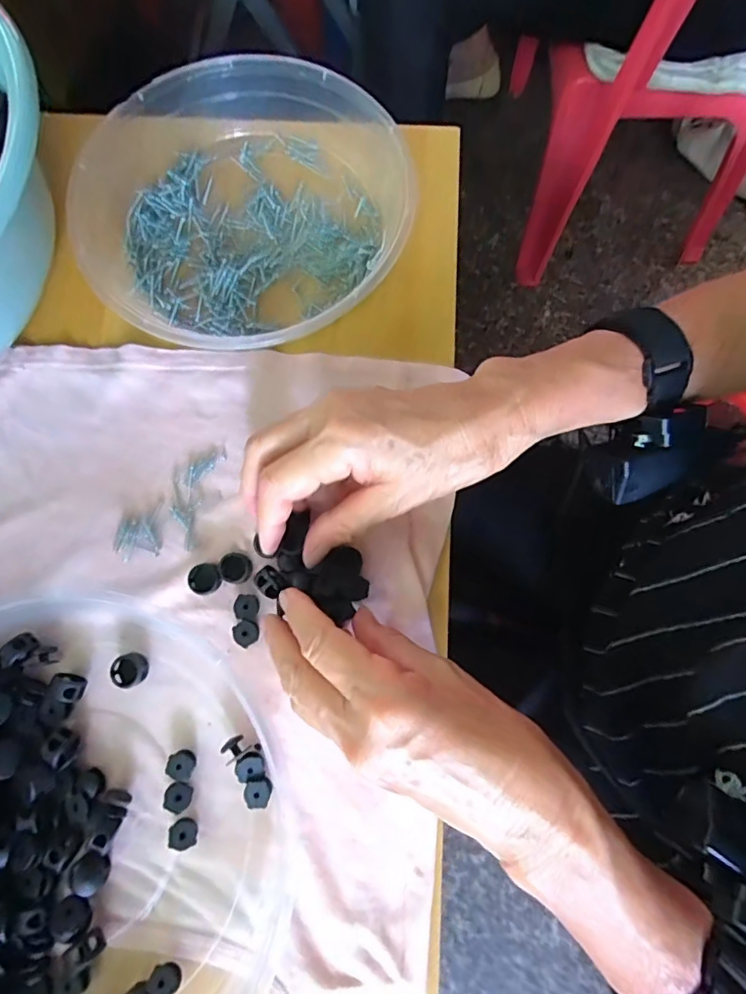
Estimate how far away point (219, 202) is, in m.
0.317
